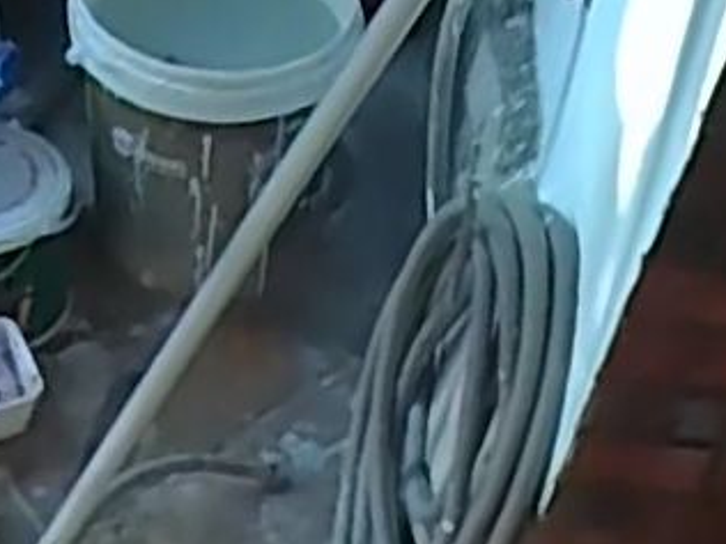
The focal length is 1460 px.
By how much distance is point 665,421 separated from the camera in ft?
3.416

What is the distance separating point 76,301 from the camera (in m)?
1.639

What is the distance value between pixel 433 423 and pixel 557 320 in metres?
0.316

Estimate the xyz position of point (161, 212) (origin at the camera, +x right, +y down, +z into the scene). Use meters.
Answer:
(-0.220, -0.065, 1.602)

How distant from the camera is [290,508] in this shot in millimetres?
1547

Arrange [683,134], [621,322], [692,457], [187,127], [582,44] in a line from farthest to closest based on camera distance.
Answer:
[187,127] > [582,44] > [692,457] > [621,322] > [683,134]

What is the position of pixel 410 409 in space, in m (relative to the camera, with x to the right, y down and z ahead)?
(0.046, 0.133, 1.411)

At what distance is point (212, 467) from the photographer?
1.549m

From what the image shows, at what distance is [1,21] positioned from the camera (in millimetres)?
1828

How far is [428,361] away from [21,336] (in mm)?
484

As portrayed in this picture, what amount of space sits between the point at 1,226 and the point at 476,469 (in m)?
0.650

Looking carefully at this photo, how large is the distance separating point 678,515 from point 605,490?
0.071 metres

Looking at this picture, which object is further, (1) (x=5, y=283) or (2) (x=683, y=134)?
(1) (x=5, y=283)

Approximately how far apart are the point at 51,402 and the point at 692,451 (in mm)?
748

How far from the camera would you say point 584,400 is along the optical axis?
1032 millimetres

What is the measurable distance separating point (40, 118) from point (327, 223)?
39.9cm

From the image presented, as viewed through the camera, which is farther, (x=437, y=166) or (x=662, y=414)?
(x=437, y=166)

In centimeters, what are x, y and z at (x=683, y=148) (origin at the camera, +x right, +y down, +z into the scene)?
(18.6, -7.2, 84.5)

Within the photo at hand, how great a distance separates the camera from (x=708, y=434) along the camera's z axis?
1052 millimetres

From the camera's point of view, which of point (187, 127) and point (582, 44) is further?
point (187, 127)

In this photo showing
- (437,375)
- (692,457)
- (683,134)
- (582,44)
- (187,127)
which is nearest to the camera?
(683,134)

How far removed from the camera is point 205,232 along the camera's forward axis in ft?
5.287

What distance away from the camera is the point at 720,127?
2.745 feet
